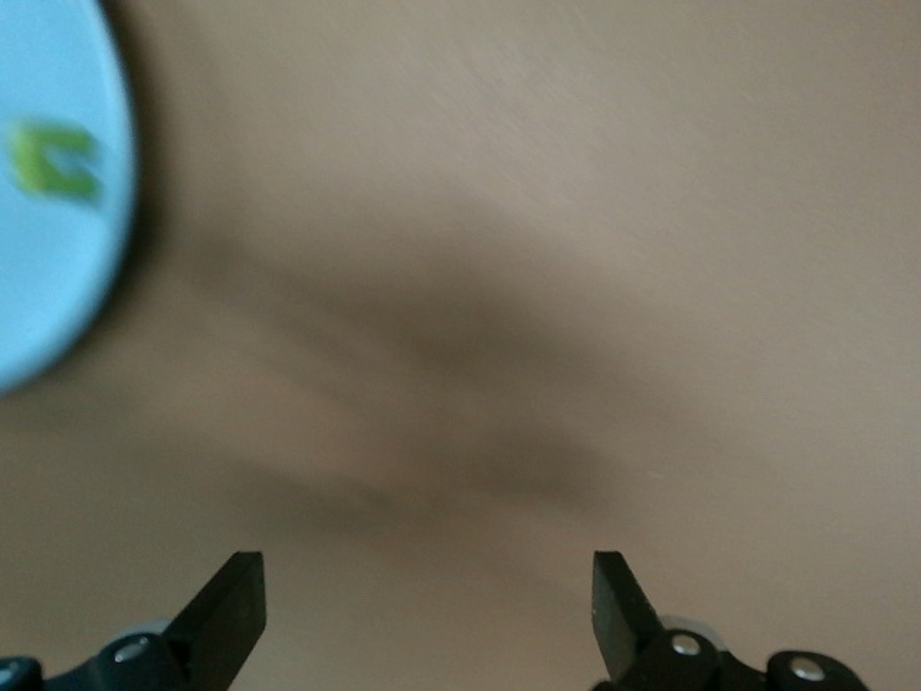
**Question:** How do I get my jaws over to the blue plate at pixel (68, 161)? Need all three directions. I need it in millimetres.
**Answer:** 123 mm left, 124 mm up and 32 mm forward

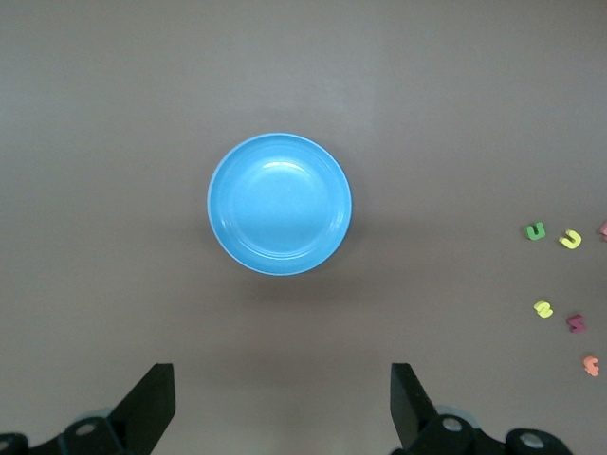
**Question:** How do I get my jaws over to the blue plate at pixel (279, 201)? Need all three directions. I need it in millimetres.
**Answer:** 29 mm left, 73 mm up and 367 mm forward

